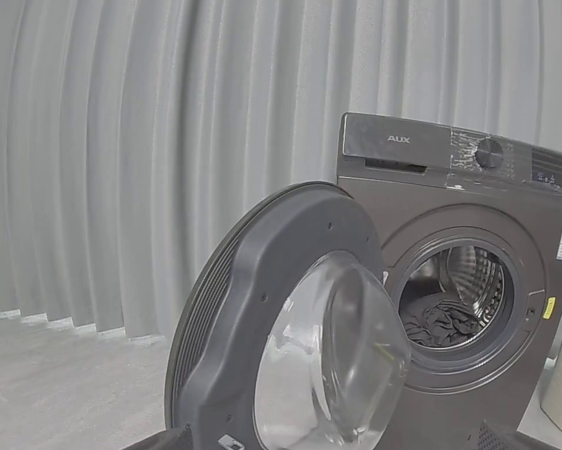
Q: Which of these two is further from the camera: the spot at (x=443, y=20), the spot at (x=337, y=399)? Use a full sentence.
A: In this photo, of the spot at (x=443, y=20) and the spot at (x=337, y=399), the more distant one is the spot at (x=443, y=20).
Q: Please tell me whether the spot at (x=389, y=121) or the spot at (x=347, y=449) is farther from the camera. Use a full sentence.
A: Looking at the spot at (x=389, y=121) and the spot at (x=347, y=449), the one further back is the spot at (x=389, y=121).
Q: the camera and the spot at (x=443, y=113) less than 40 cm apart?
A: no
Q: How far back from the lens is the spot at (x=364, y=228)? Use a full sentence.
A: The z-distance from the camera to the spot at (x=364, y=228) is 44 cm.
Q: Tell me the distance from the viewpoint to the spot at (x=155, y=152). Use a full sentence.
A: From the lens, the spot at (x=155, y=152) is about 115 cm away.
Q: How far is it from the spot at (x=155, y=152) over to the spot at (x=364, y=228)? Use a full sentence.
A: A string stretched from the spot at (x=155, y=152) to the spot at (x=364, y=228) would measure 97 cm.
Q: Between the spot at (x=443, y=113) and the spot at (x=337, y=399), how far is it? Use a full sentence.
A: A straight line from the spot at (x=337, y=399) to the spot at (x=443, y=113) would be 106 cm long.
